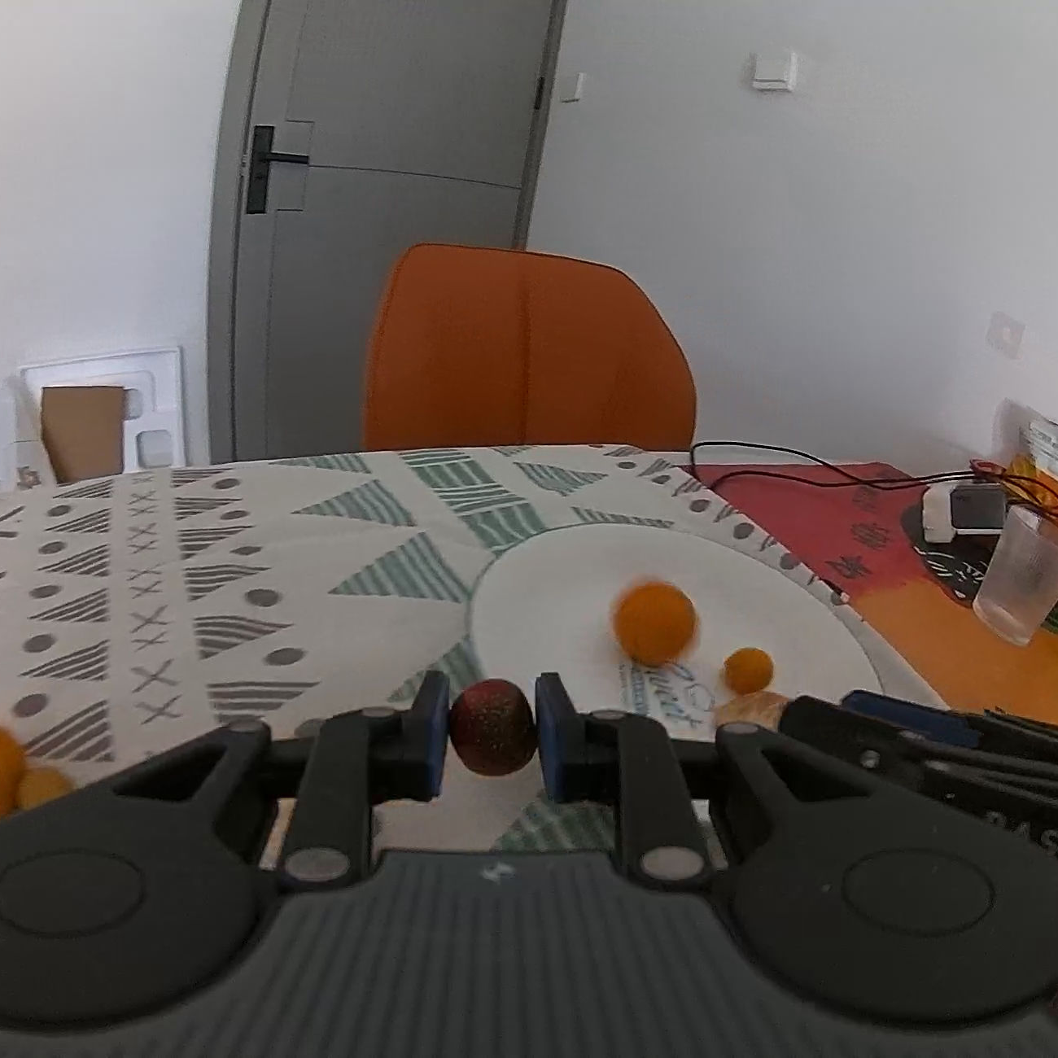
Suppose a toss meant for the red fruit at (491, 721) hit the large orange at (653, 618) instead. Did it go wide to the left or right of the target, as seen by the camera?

right

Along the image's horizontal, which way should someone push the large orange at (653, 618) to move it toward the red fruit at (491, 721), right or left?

left

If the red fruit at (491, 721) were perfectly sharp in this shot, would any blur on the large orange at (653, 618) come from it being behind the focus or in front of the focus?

behind the focus

